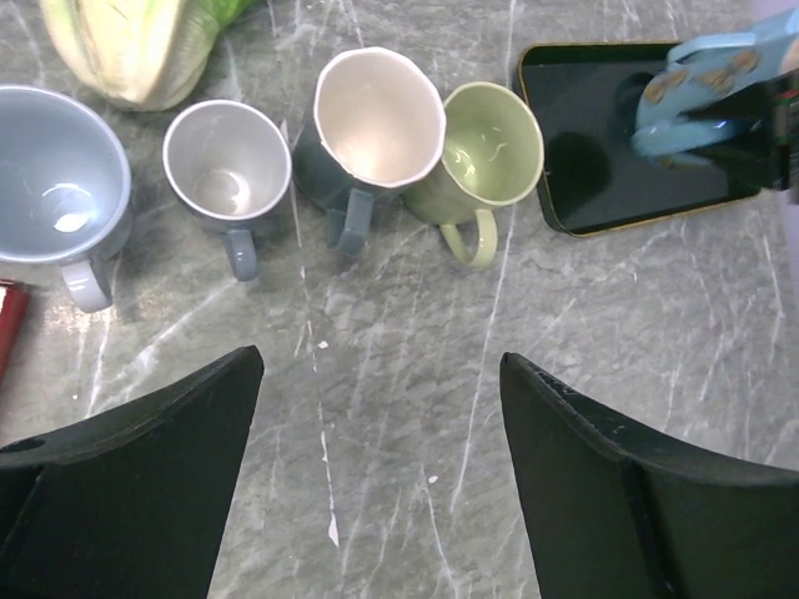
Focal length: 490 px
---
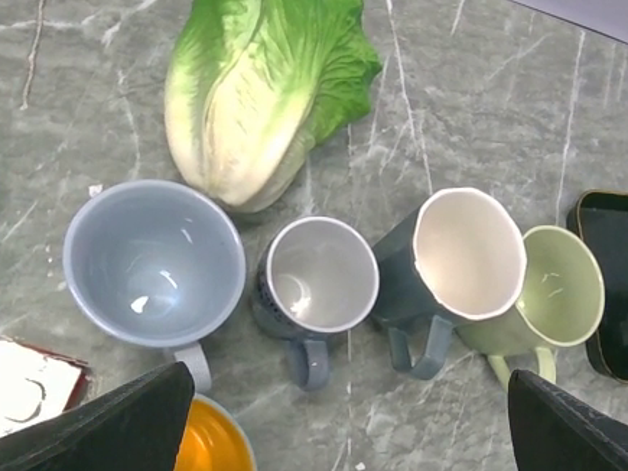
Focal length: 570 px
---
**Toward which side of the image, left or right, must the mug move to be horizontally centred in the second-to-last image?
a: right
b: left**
a

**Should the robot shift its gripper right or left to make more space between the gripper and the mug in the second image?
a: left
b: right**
a

